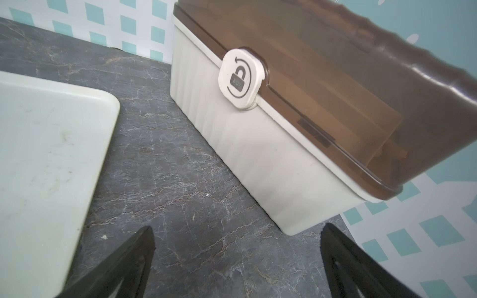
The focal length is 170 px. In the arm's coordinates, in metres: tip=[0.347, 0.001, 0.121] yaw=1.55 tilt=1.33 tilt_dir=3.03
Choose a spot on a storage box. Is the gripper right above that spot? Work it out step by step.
Storage box: pixel (258, 154)
Going straight down, the gripper lands at: (194, 284)
Offset right in the picture ~ 0.040 m
Offset up in the picture ~ 0.105 m
Picture right, in the arm's axes = (cos(yaw), sin(yaw)) = (cos(1.55), sin(1.55)) = (0.021, 1.000)
Picture up, in the arm's axes = (-sin(yaw), cos(yaw)) = (-1.000, 0.021)
Move = offset right * picture right + offset up * picture up = 0.040 * (0.021, 1.000) + 0.105 * (-1.000, 0.021) = (-0.104, 0.042) m
Target = tip + move = (0.347, 0.001) + (-0.104, 0.042) = (0.243, 0.043) m
Distance to move = sqrt((-0.104)**2 + 0.042**2) = 0.112 m
Lined up (within 0.02 m)? 0.112 >= 0.02, so no
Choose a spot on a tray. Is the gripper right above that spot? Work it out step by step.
Tray: pixel (46, 144)
Going straight down, the gripper lands at: (194, 284)
Offset right in the picture ~ -0.192 m
Offset up in the picture ~ 0.102 m
Picture right, in the arm's axes = (cos(yaw), sin(yaw)) = (cos(1.55), sin(1.55)) = (0.021, 1.000)
Picture up, in the arm's axes = (-sin(yaw), cos(yaw)) = (-1.000, 0.021)
Move = offset right * picture right + offset up * picture up = -0.192 * (0.021, 1.000) + 0.102 * (-1.000, 0.021) = (-0.106, -0.190) m
Target = tip + move = (0.347, 0.001) + (-0.106, -0.190) = (0.241, -0.189) m
Distance to move = sqrt((-0.106)**2 + (-0.190)**2) = 0.218 m
Lined up (within 0.02 m)? 0.218 >= 0.02, so no
